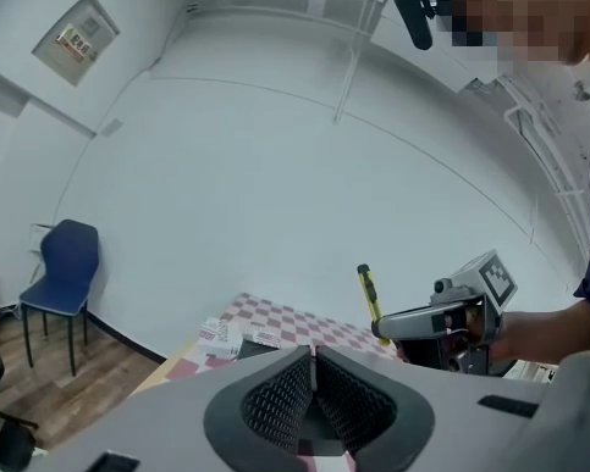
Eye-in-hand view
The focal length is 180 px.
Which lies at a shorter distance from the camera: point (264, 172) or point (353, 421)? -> Point (353, 421).
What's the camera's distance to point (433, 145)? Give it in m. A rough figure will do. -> 1.18 metres.
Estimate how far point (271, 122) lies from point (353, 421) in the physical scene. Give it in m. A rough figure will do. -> 1.39 metres.
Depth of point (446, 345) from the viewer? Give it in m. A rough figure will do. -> 0.16 metres.
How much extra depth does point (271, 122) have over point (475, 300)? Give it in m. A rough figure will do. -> 1.01 metres.
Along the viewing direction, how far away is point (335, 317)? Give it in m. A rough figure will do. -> 1.10 metres.
